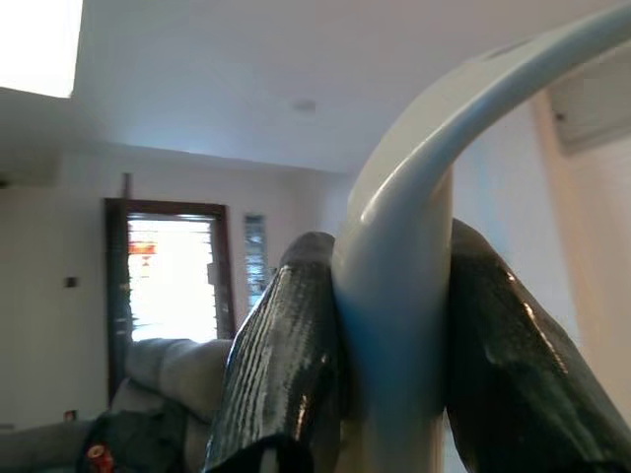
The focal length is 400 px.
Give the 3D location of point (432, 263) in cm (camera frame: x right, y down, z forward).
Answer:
(1.9, 0.5, 6.3)

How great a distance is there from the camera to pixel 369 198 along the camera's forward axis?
64 mm

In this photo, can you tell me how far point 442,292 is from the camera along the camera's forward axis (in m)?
0.07

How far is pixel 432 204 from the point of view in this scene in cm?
6.2

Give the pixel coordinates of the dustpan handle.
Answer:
(404,297)

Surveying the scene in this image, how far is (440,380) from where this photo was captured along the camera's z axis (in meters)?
0.07

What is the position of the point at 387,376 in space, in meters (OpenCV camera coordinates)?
(0.013, 0.025, 0.069)

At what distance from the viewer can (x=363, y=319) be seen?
2.62 inches

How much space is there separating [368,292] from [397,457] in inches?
1.37

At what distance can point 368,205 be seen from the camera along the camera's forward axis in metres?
0.06

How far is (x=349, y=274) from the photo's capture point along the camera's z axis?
66 millimetres

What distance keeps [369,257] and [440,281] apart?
0.01 m

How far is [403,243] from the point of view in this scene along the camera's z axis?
6.2 cm

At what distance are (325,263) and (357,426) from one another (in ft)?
0.10
